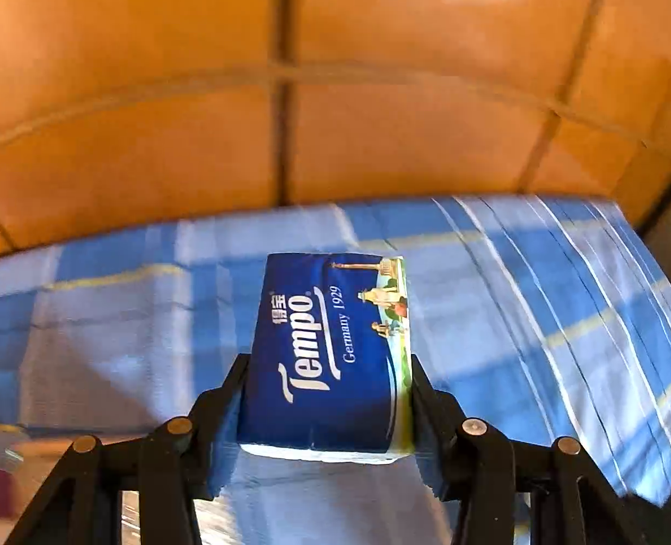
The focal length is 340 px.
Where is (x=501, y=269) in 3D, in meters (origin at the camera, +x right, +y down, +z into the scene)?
(0.196, -0.004, 0.361)

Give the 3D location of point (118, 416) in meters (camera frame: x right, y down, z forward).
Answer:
(-0.171, 0.115, 0.207)

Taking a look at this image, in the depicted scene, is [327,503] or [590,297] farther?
[590,297]

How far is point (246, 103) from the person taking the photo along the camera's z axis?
0.915 ft

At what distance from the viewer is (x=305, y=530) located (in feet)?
0.60

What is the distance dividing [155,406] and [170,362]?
40mm

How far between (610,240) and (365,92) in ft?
1.63

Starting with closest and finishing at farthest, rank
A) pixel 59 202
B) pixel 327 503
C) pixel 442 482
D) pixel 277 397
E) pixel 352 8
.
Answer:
pixel 442 482 < pixel 277 397 < pixel 327 503 < pixel 352 8 < pixel 59 202

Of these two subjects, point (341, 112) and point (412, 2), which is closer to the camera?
point (412, 2)

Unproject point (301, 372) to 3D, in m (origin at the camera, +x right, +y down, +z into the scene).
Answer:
(-0.010, 0.030, 0.096)

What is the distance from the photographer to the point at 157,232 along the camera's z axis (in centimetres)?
32.8

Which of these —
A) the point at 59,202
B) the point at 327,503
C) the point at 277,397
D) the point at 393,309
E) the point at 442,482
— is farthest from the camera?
the point at 59,202

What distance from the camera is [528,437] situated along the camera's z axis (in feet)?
0.80

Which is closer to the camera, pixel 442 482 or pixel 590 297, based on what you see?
pixel 442 482

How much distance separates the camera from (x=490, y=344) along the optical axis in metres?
0.30

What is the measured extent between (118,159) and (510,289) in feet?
1.46

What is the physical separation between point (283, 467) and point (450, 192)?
40.6cm

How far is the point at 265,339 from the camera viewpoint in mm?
102

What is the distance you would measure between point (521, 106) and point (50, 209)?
0.60 metres

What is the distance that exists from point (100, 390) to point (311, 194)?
1.015 feet

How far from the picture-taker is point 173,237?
1.070 feet

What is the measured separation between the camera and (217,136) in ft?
0.97

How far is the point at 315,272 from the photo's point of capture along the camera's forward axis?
0.384ft
